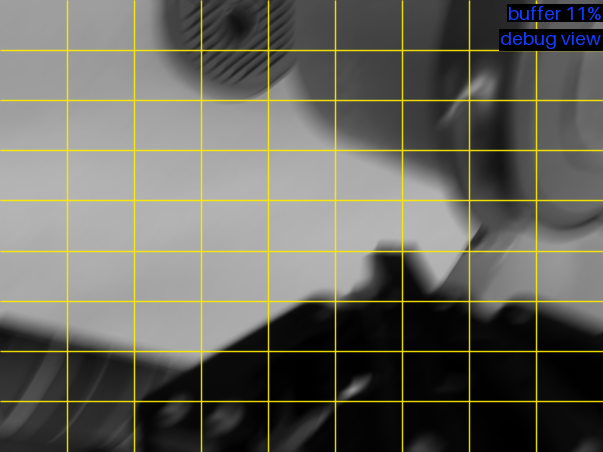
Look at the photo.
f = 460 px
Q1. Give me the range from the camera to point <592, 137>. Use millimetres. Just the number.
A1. 131

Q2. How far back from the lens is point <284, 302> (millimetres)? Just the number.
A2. 534

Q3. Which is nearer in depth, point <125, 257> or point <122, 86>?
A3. point <122, 86>

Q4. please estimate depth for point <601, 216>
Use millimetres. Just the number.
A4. 154

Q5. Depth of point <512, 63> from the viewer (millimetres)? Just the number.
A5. 105

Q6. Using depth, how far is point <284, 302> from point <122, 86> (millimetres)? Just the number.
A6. 290

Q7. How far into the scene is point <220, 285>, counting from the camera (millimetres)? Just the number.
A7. 475

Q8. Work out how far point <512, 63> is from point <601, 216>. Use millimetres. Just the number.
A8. 80

